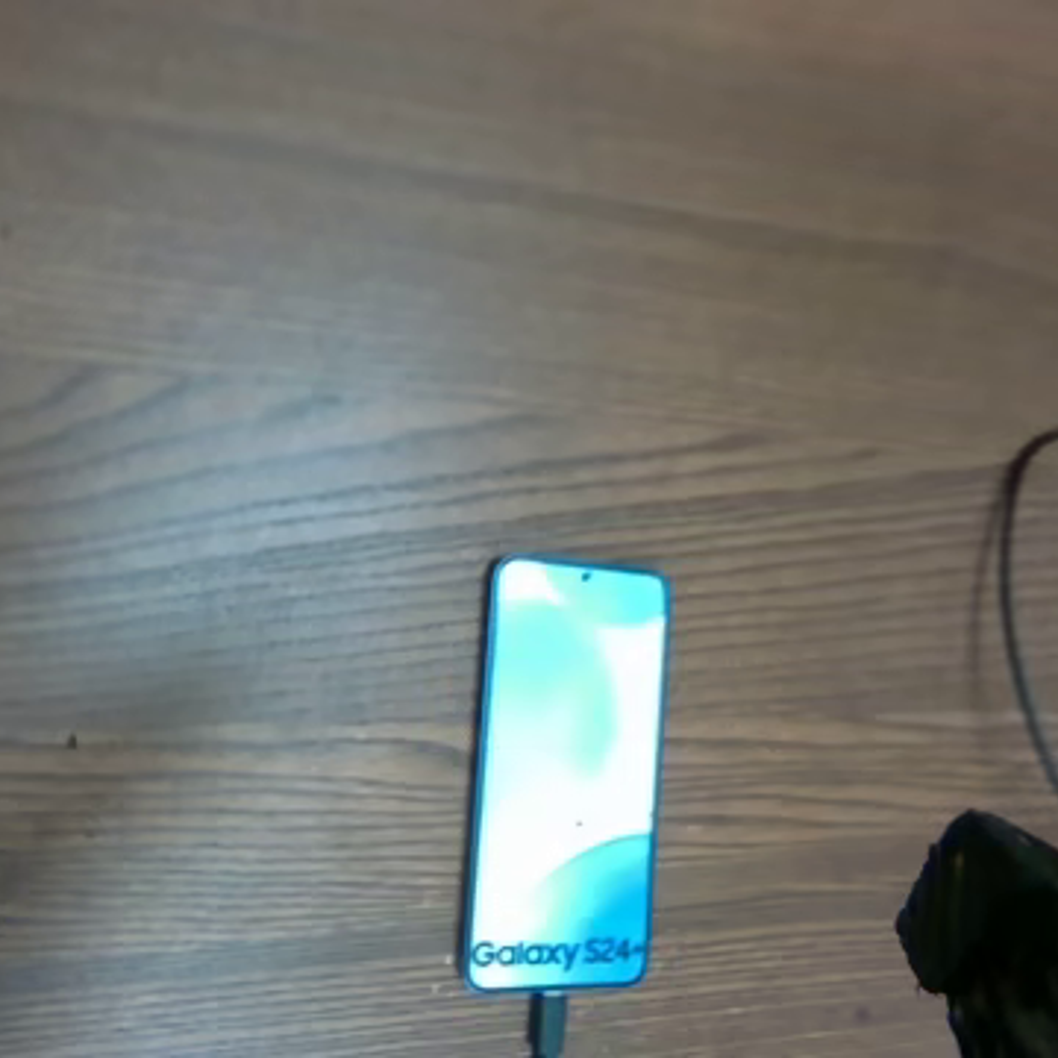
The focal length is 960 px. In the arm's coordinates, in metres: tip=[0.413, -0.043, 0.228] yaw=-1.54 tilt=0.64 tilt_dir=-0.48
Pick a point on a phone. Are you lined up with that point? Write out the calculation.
Phone: pixel (559, 909)
Spot straight below the gripper: (160, 690)
Gap right in the picture ≈ 0.145 m
Gap up in the picture ≈ -0.081 m
Picture right, in the arm's axes = (cos(yaw), sin(yaw)) = (cos(-1.54), sin(-1.54)) = (0.031, -1.000)
Picture up, in the arm's axes = (-sin(yaw), cos(yaw)) = (1.000, 0.031)
Move = gap right × picture right + gap up × picture up = 0.145 × (0.031, -1.000) + (-0.081) × (1.000, 0.031) = (-0.077, -0.148) m
New position = tip + move = (0.413, -0.043) + (-0.077, -0.148) = (0.336, -0.191) m
Length of the move = √((-0.077)² + (-0.148)²) = 0.167 m
Lined up (within 0.02 m)? 0.167 ≥ 0.02, so no
